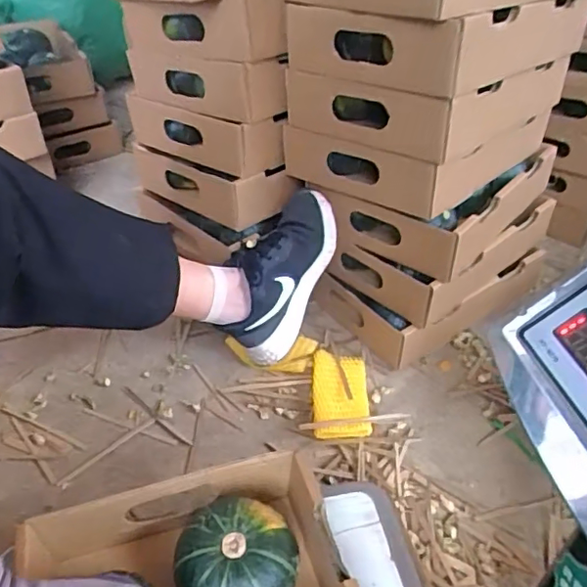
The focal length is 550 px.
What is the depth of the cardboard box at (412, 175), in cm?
72.5
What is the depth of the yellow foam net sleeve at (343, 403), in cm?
68.1
